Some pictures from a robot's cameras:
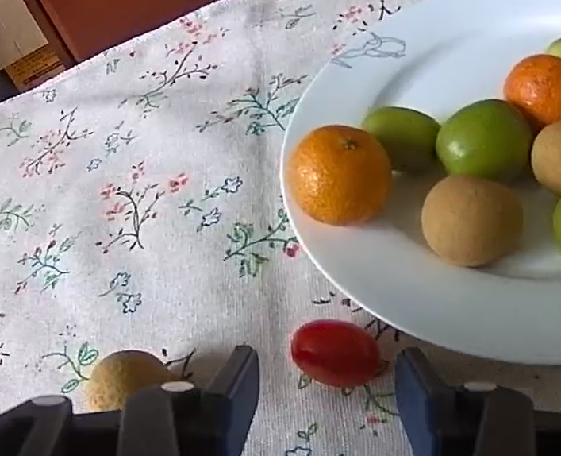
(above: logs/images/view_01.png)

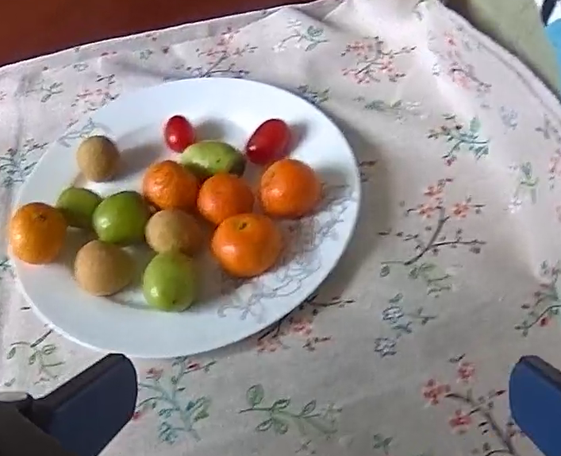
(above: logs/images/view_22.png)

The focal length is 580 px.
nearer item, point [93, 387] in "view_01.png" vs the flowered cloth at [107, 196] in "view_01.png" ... point [93, 387] in "view_01.png"
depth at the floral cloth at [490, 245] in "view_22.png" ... 30 centimeters
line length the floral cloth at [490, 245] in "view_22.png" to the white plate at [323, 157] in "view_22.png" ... 11 centimeters
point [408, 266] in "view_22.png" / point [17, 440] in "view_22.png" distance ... 25 centimeters
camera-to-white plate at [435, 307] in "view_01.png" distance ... 16 centimeters
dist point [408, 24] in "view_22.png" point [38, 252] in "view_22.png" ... 30 centimeters
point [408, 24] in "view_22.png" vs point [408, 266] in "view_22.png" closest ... point [408, 266] in "view_22.png"
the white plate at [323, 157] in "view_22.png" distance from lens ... 34 centimeters
